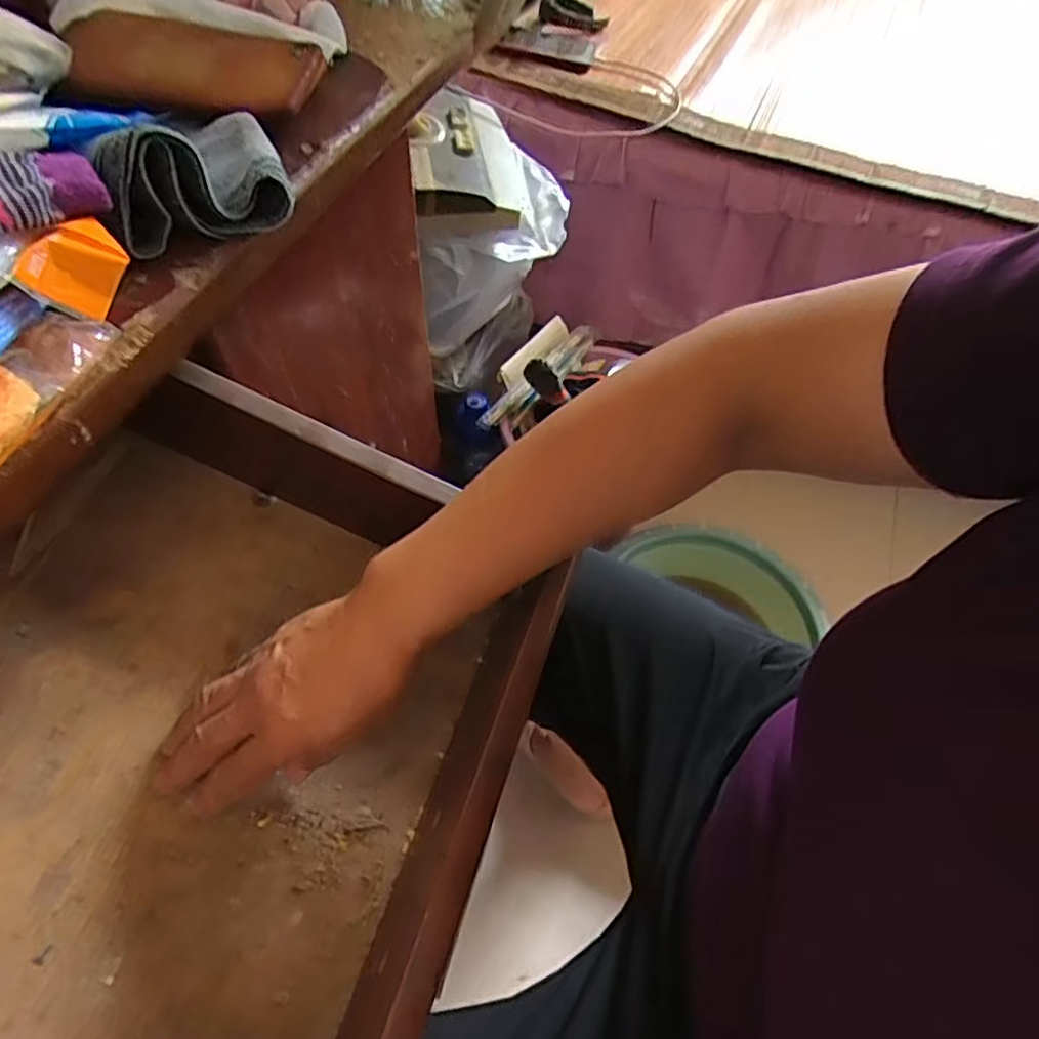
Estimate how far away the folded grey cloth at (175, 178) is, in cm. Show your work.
Edges: (107, 224), (289, 179)
Physical span ≈ 9.3 cm
Span in pixels = √((289 - 107)² + (224 - 179)²) = 187 px
Focal length ≈ 650 px
Distance from the camera = focal length · physical span / span in pixels = 650 · 9.3 / 187 = 32.3 cm
